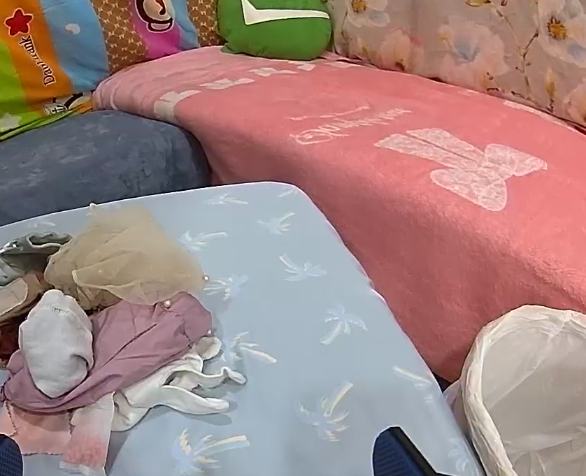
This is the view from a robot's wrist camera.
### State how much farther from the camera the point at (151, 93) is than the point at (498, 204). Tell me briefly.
Approximately 43 centimetres.

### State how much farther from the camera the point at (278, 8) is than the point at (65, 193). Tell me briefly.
Approximately 52 centimetres.

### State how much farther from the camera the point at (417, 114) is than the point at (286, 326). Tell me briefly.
Approximately 42 centimetres.

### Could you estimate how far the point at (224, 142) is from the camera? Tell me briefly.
76 centimetres from the camera.

